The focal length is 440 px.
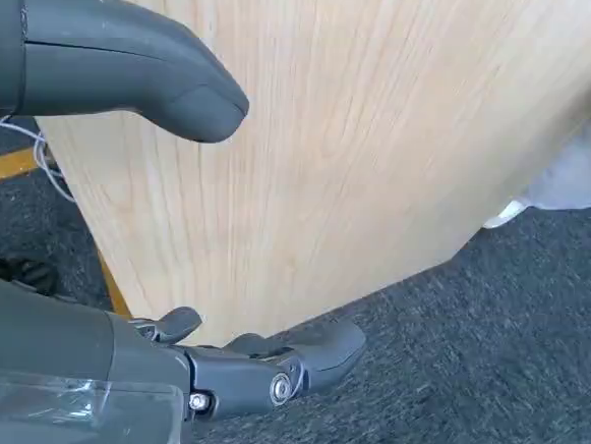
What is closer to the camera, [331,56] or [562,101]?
[331,56]

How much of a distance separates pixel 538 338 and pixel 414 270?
0.187m

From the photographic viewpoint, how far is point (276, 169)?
0.294 metres

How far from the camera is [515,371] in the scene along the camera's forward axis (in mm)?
610

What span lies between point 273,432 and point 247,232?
0.330 metres

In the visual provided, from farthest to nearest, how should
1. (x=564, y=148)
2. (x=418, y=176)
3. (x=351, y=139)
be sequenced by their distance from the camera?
1. (x=564, y=148)
2. (x=418, y=176)
3. (x=351, y=139)

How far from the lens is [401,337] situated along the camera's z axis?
623 millimetres

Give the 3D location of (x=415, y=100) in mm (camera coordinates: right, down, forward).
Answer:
(79, -81, 301)

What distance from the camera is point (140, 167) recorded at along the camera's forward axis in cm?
23.6

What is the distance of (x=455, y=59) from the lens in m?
0.285

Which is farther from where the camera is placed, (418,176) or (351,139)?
(418,176)

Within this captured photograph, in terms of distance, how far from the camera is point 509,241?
2.336 ft

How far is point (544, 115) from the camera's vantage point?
41.1 centimetres

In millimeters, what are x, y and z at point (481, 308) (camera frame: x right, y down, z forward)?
(261, 122, 653)

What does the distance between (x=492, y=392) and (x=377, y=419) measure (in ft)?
0.506

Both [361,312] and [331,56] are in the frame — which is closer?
[331,56]

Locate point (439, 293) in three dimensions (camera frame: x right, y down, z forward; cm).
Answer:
(20.5, 10.3, 65.7)

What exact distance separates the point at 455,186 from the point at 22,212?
0.655 metres

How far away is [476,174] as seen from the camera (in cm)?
45.4

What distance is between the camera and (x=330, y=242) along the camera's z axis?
0.432 metres

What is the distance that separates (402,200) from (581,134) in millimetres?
207

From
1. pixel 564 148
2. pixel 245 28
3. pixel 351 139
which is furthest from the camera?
pixel 564 148

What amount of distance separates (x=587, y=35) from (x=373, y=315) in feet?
1.355
